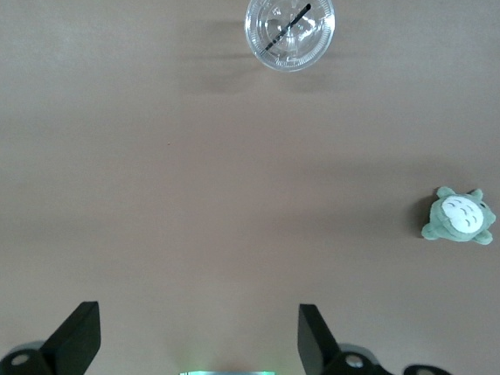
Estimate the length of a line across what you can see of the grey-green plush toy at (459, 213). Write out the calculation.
True span ≈ 7.5 cm
Edges: (457, 241), (461, 194)
Span in the image = √((461 − 457)² + (241 − 194)²) = 47 px
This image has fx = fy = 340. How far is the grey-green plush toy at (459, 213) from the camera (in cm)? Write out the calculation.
Depth = focal length × true span ÷ span in the image = 340 × 7.5 ÷ 47 = 54.3 cm
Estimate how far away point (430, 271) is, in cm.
60.0
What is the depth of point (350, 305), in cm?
61.9
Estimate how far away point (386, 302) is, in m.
0.617
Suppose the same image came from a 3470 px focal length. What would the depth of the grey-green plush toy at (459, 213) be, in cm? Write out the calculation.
Depth = focal length × true span ÷ span in the image = 3470 × 7.5 ÷ 47 = 553.7 cm
